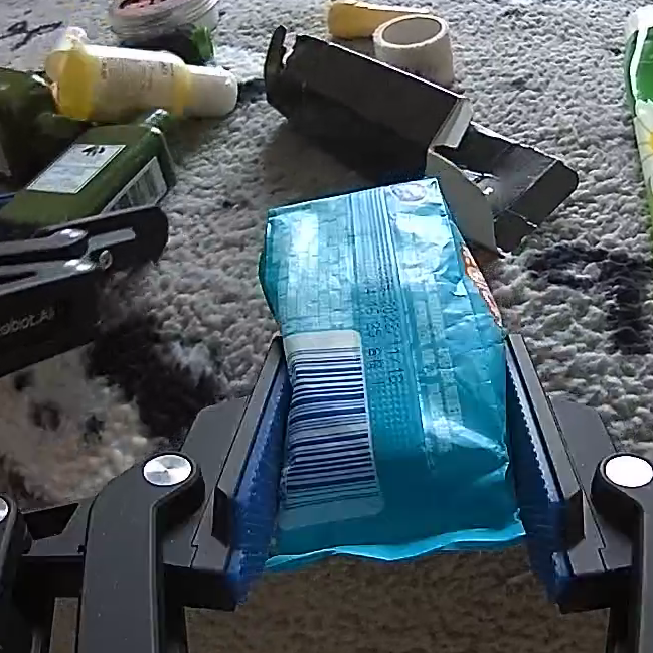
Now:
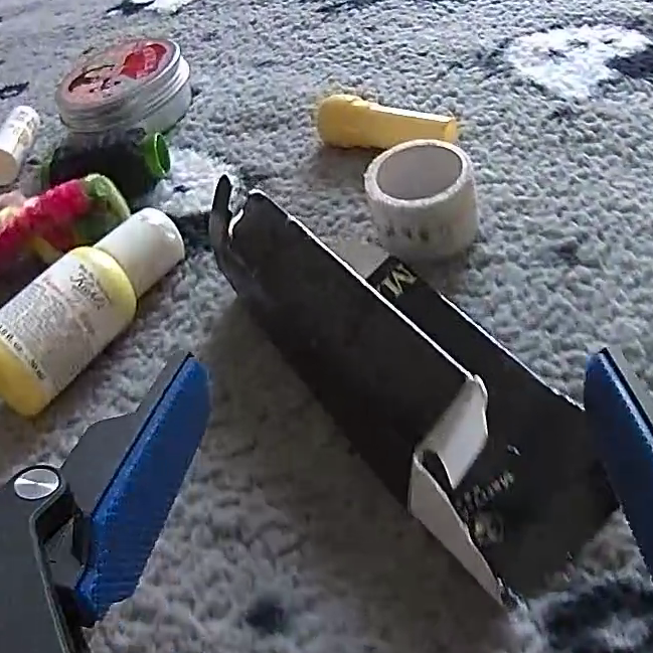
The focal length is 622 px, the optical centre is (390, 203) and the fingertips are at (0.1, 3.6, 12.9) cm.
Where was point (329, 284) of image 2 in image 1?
[362, 73]
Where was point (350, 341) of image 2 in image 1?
[380, 97]
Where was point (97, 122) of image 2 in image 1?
[145, 29]
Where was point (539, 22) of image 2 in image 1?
out of view
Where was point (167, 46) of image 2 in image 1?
out of view
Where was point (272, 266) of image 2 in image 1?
[318, 74]
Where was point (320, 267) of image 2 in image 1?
[355, 65]
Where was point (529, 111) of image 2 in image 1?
[487, 12]
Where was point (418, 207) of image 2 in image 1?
[413, 49]
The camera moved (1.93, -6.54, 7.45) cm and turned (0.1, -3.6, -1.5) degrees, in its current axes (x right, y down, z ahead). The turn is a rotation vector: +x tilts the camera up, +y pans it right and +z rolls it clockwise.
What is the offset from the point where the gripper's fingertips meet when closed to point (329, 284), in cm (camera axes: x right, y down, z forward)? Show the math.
Same point in image 1: (362, 73)
Lens distortion: small
Without the rotation = (362, 73) rotated by (-0.1, 3.6, 1.5) degrees = (404, 74)
Parallax in y = 74 - 284 = -210 px
Pixels from centre = 74 - 203 = -129 px
Depth = (focal length · move down - pixels from centre · move ahead) / parallax = (622 · (-6.54) - (-129) · 7.45) / (-210) = (-4067.88 - (-961.05)) / (-210) = -3106.83 / (-210) = 14.8 cm
Right of the camera = (x - centre x) · depth / focal length = (329 - 390) · 14.8 / 622 = -1.5 cm
Down from the camera = (y - centre y) · depth / focal length = (284 - 203) · 14.8 / 622 = 1.9 cm
Offset = (right, down, depth) - fingertips = (-1.5, 1.9, 14.8) - (0.1, 3.6, 12.9) = (-1.6, -1.7, 1.9) cm
Is that point where the fingertips would close? no
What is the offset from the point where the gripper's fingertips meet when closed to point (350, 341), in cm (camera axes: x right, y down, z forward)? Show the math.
Same point in image 1: (380, 97)
Lens distortion: small
Without the rotation = (380, 97) rotated by (-0.1, 3.6, 1.5) degrees = (422, 98)
Parallax in y = 98 - 341 = -243 px
Pixels from centre = 98 - 203 = -105 px
Depth = (focal length · move down - pixels from centre · move ahead) / parallax = (622 · (-6.54) - (-105) · 7.45) / (-243) = (-4067.88 - (-782.25)) / (-243) = -3285.63 / (-243) = 13.5 cm
Right of the camera = (x - centre x) · depth / focal length = (350 - 390) · 13.5 / 622 = -0.9 cm
Down from the camera = (y - centre y) · depth / focal length = (341 - 203) · 13.5 / 622 = 3.0 cm
Offset = (right, down, depth) - fingertips = (-0.9, 3.0, 13.5) - (0.1, 3.6, 12.9) = (-1.0, -0.6, 0.6) cm
Is that point where the fingertips would close? maybe
